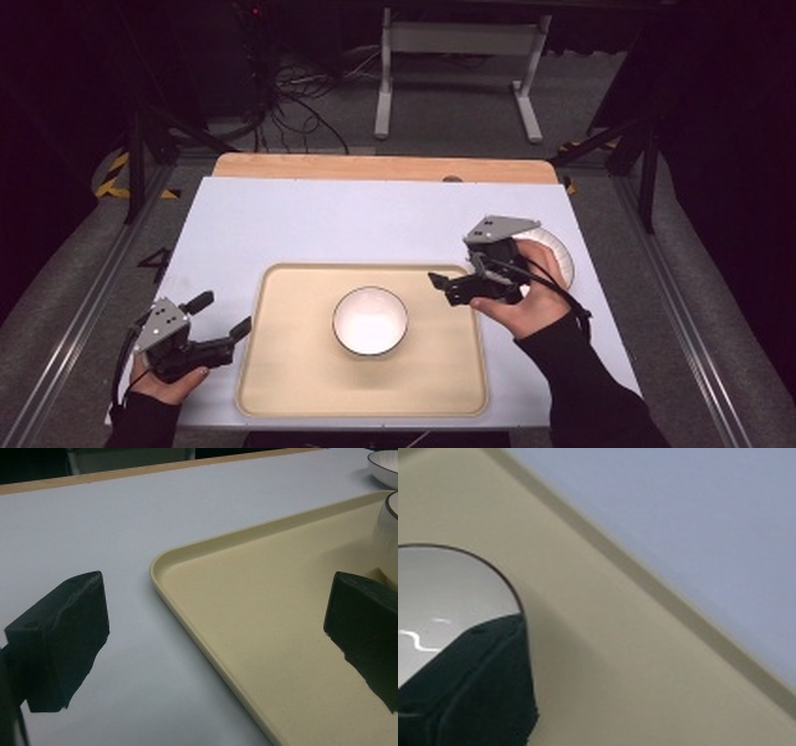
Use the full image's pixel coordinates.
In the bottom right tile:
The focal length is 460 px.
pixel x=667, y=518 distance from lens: 321 millimeters
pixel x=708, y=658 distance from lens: 252 millimeters
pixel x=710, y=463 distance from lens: 350 millimeters
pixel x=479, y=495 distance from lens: 346 millimeters
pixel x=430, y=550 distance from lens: 232 millimeters
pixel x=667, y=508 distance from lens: 327 millimeters
